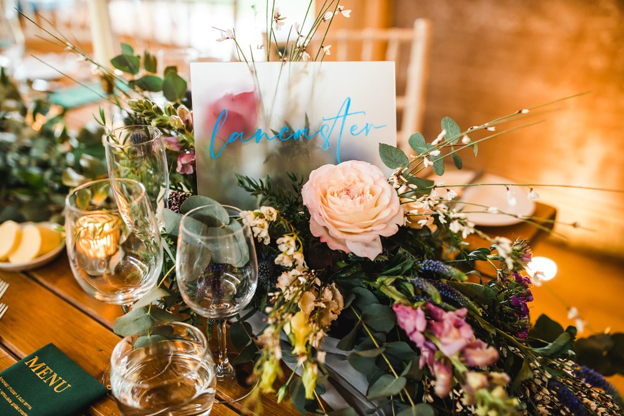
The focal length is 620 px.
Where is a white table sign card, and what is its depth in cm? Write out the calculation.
Pixel: (286, 120)
Edges: (195, 136), (395, 99)
Apparent size = √((395 − 195)² + (136 − 99)²) = 203 px
Physical size ≈ 22.3 cm
Distance = focal length × physical size / apparent size = 620 × 22.3 / 203 = 68.1 cm
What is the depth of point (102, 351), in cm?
66.8
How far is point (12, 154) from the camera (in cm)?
97.3
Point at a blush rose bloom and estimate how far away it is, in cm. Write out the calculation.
Pixel: (352, 208)
Edges: (311, 173), (387, 236)
Apparent size = √((387 − 311)² + (236 − 173)²) = 99 px
Physical size ≈ 9.4 cm
Distance = focal length × physical size / apparent size = 620 × 9.4 / 99 = 58.9 cm
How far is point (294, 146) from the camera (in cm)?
68.9
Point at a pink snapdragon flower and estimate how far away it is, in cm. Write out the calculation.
Pixel: (446, 340)
Edges: (395, 305), (488, 365)
Apparent size = √((488 − 395)² + (365 − 305)²) = 111 px
Physical size ≈ 9.0 cm
Distance = focal length × physical size / apparent size = 620 × 9.0 / 111 = 50.3 cm
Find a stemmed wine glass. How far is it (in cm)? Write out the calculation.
Pixel: (216, 274)
Edges: (209, 206), (231, 399)
Apparent size = √((231 − 209)² + (399 − 206)²) = 194 px
Physical size ≈ 17.4 cm
Distance = focal length × physical size / apparent size = 620 × 17.4 / 194 = 55.6 cm
